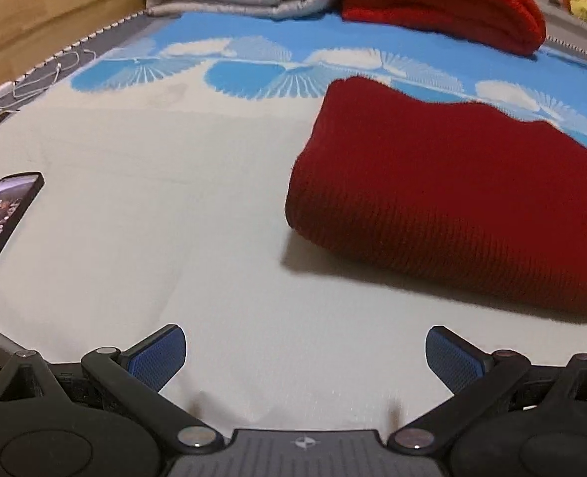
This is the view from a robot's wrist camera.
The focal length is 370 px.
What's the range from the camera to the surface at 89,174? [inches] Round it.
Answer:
14
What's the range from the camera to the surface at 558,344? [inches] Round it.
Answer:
8
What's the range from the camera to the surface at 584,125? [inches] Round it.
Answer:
19
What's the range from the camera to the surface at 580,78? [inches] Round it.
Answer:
28
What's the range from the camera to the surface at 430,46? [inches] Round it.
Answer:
27
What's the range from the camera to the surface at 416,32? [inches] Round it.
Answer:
31
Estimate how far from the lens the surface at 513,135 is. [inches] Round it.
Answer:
14
